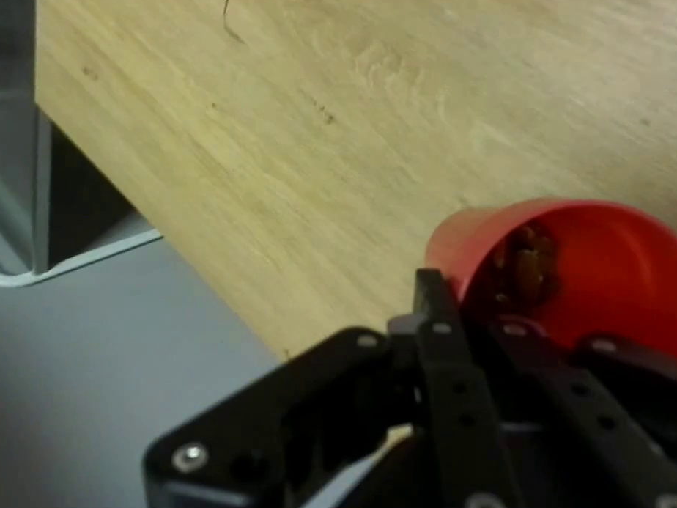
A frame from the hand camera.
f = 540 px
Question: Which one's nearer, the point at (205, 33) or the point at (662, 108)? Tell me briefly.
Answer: The point at (662, 108), by the look of it.

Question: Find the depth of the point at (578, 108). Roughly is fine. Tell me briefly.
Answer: Somewhere near 30 cm.

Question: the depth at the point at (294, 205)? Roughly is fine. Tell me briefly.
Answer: Roughly 47 cm.

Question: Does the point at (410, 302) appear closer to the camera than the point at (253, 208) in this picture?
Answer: yes

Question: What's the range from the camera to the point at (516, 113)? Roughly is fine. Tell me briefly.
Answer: Depth: 32 cm.

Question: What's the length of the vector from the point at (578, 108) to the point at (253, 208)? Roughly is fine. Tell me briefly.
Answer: About 30 cm.

